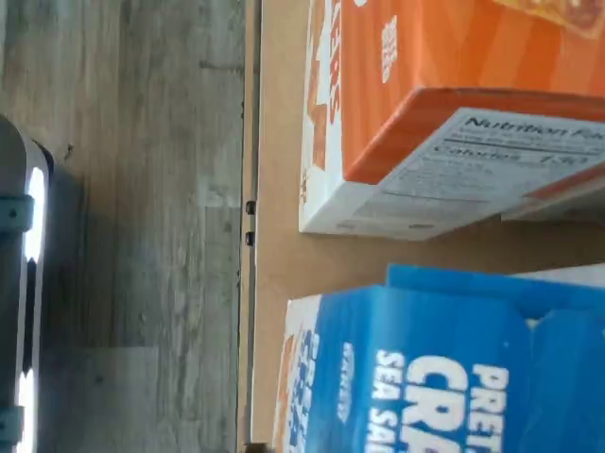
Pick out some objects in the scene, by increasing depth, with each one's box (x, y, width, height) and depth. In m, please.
orange cracker box: [300, 0, 305, 240]; 0.128 m
black device with lights: [0, 115, 53, 338]; 0.684 m

